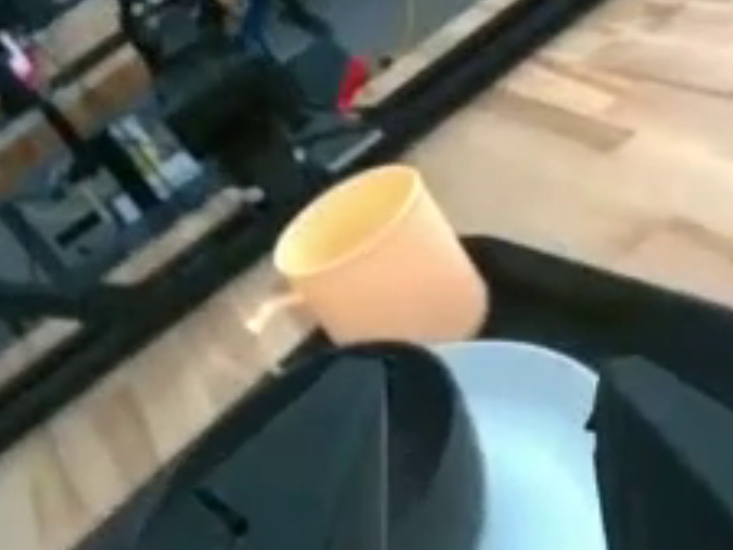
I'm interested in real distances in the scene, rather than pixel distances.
[INFO] point-to-point distance point (633, 11)–point (112, 86): 114.2 cm
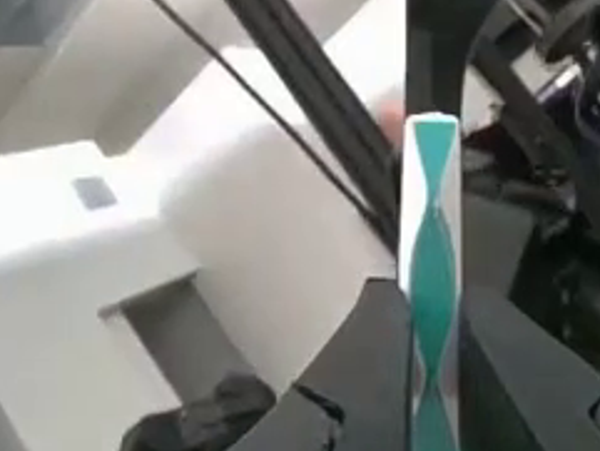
[INFO] point-to-point distance point (225, 148)–point (205, 292): 90.8 cm
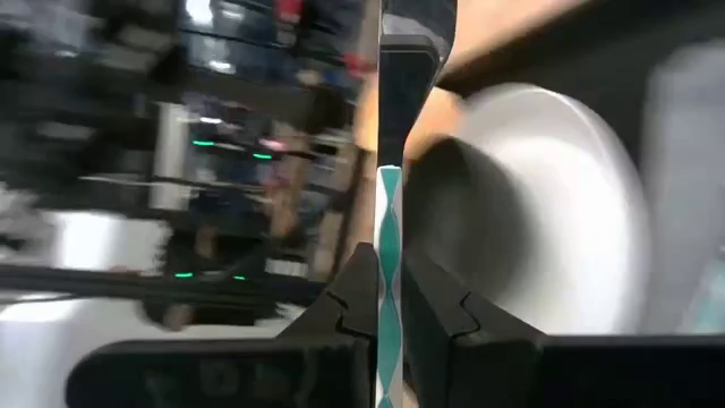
[INFO] point-to-point distance point (642, 224)–point (459, 296): 18.2 cm
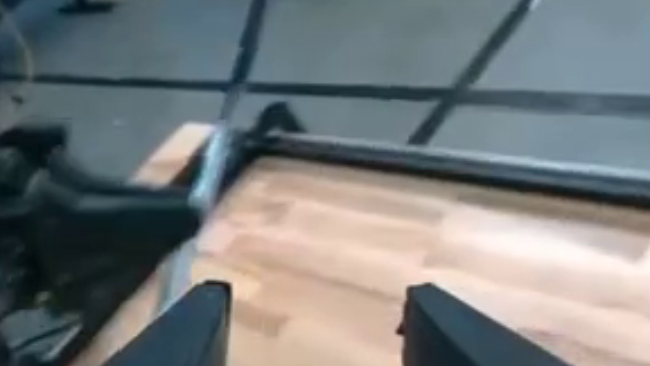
[INFO] point-to-point distance point (364, 170)–point (477, 242): 17.6 cm
